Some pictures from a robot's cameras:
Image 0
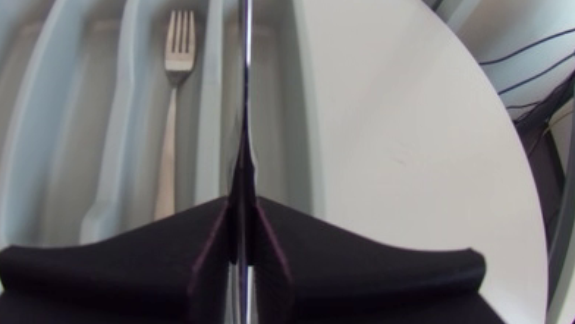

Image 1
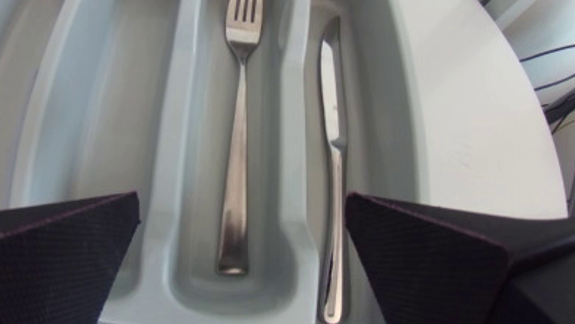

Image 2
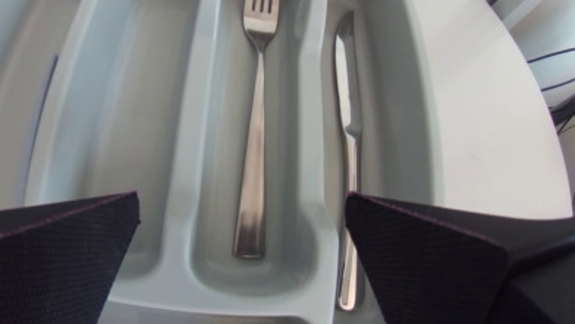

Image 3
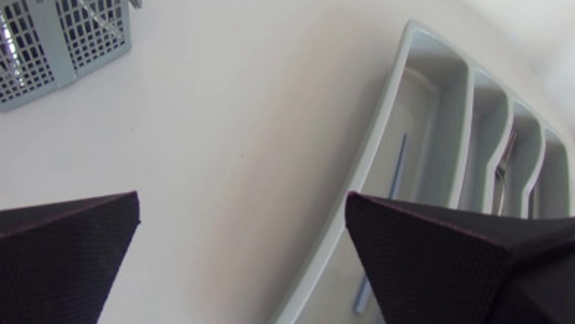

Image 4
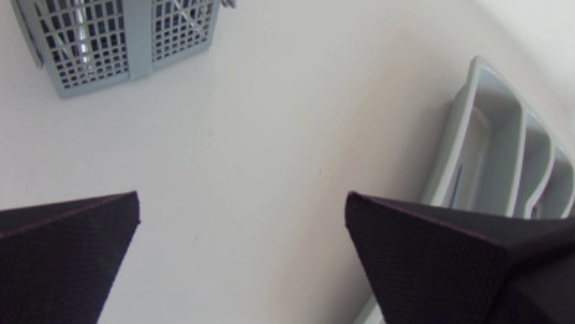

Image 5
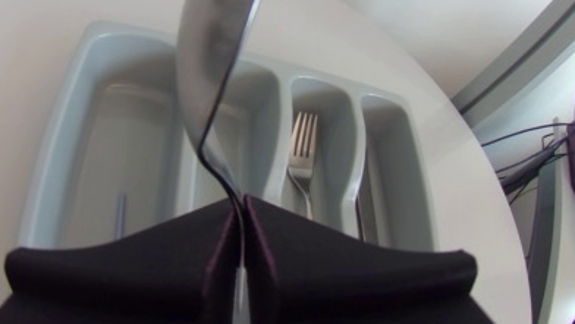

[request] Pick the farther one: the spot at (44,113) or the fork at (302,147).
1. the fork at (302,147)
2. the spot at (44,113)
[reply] 1
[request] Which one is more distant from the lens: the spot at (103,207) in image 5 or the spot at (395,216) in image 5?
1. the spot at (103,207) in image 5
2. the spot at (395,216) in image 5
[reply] 2
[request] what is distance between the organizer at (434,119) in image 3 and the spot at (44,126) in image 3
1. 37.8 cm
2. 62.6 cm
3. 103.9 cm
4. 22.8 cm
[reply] 1
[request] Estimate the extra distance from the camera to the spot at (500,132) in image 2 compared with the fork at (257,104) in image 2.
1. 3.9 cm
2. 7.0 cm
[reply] 2
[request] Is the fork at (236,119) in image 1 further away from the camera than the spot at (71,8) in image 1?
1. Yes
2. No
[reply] 1
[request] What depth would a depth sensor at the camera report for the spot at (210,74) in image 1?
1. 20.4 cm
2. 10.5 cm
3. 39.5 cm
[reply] 1
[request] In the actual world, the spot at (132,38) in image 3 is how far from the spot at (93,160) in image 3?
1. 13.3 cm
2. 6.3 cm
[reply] 1
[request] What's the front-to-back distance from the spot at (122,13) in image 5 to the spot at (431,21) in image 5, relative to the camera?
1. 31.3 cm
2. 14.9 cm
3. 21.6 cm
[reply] 1
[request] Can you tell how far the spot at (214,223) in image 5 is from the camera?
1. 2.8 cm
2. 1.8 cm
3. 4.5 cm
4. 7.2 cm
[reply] 4
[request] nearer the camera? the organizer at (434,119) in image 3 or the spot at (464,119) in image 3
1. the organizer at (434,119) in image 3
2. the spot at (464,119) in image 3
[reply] 2
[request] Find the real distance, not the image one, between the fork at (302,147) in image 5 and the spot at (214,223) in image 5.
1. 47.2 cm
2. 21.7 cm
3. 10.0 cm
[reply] 2
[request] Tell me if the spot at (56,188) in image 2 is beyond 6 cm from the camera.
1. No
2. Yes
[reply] 2
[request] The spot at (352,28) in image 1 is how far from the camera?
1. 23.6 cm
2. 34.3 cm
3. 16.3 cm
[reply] 1
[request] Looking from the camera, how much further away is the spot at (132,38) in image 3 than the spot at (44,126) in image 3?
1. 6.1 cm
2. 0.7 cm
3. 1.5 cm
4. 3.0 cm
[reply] 1
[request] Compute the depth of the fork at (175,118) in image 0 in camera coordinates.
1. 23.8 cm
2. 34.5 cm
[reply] 1
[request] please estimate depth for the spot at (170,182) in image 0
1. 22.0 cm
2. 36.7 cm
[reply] 1
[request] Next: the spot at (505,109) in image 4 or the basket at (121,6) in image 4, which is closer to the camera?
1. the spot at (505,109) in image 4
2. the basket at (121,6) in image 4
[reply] 2
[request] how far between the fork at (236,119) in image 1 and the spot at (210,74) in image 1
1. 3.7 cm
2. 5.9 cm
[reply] 1
